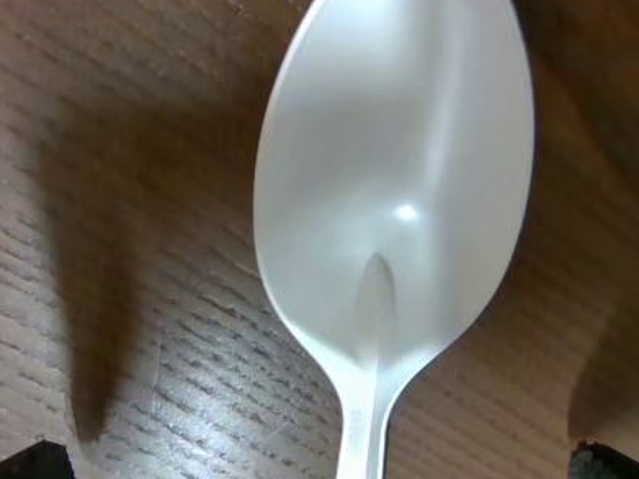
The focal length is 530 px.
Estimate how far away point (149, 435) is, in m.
0.103
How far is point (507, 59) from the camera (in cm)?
7.3
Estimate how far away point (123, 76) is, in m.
0.077
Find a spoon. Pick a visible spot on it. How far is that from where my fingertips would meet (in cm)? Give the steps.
Where the fingertips would meet: at (308, 473), depth ≈ 9.5 cm
Spoon: at (396, 154), depth ≈ 7.9 cm
Ahead = object depth − fingertip depth = 7.9 − 9.5 = -1.6 cm
Right of the fingertips ≈ 1.3 cm
Down from the fingertips ≈ -5.3 cm
Total distance = √(ahead² + right² + down²) = √((-1.6)² + 1.3² + (-5.3)²) = 5.7 cm
